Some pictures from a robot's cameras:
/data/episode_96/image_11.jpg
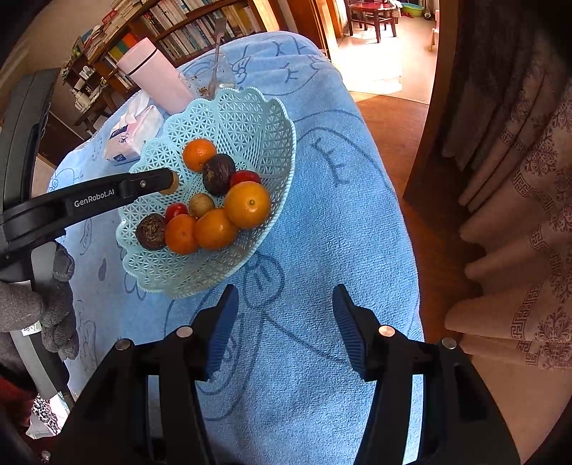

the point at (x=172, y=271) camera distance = 18.9 cm
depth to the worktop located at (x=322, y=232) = 15.9 cm
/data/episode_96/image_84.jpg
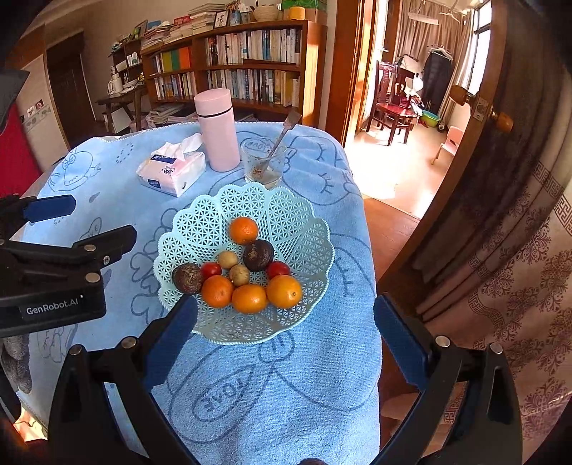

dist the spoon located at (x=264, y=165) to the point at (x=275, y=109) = 98.5 cm
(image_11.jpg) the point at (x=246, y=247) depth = 15.7 cm
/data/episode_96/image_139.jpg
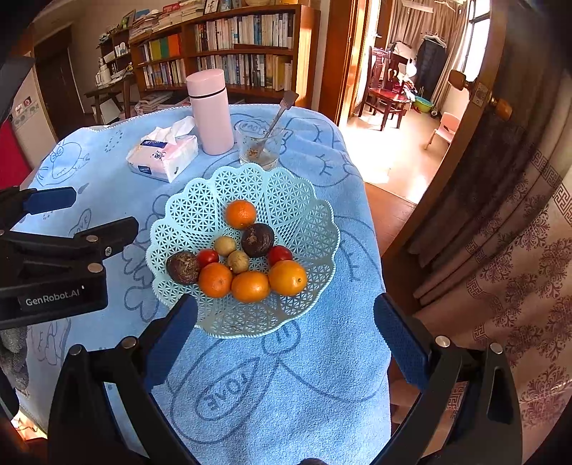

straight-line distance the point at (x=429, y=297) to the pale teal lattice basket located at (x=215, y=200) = 97.6 cm
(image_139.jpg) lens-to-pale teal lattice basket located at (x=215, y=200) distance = 29.1 cm
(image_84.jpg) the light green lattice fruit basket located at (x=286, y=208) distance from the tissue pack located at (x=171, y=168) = 22.4 cm
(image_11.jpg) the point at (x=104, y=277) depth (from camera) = 25.9 cm
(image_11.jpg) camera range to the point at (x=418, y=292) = 12.5 cm
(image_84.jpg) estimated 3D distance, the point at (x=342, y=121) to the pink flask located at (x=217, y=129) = 108.5 cm
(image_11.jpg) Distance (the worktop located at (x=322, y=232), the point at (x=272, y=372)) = 11.7 cm
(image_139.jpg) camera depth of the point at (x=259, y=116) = 43.6 cm
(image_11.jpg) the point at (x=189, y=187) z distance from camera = 24.4 cm
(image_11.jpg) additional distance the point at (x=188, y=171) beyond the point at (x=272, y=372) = 9.8 cm
